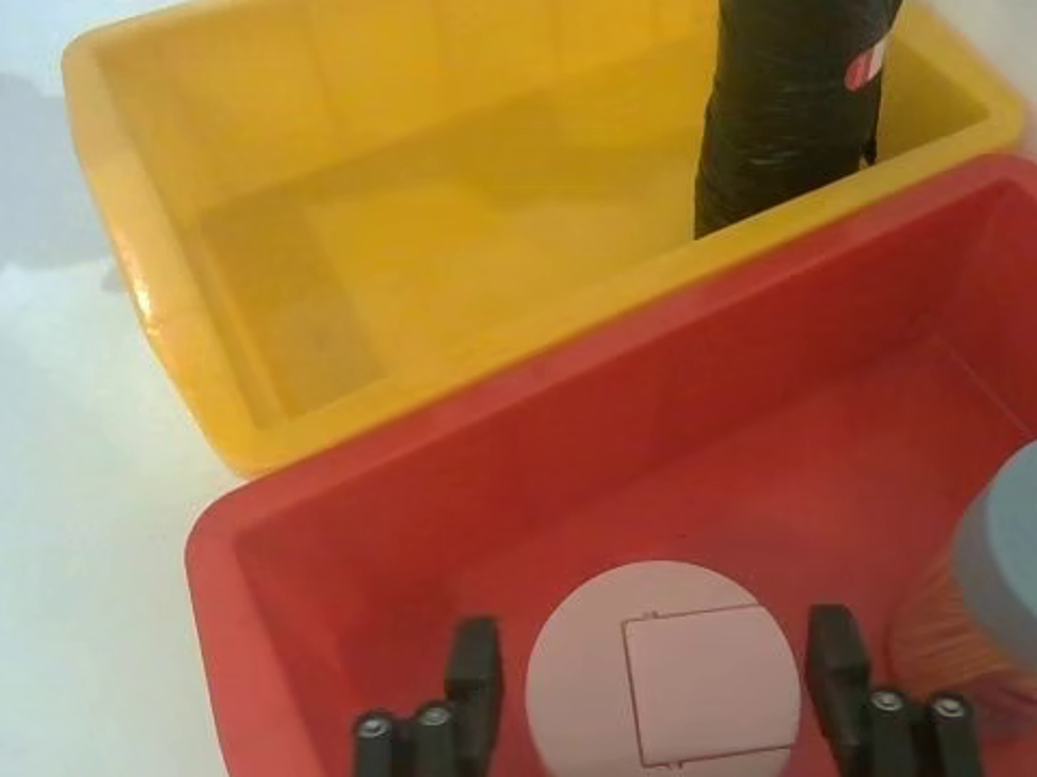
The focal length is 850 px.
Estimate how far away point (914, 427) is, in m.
0.266
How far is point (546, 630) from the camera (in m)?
0.156
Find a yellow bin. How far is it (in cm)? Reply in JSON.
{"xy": [373, 191], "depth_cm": 31.9}
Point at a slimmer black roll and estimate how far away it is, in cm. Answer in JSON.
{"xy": [802, 27], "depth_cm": 20.2}
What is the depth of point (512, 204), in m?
0.316
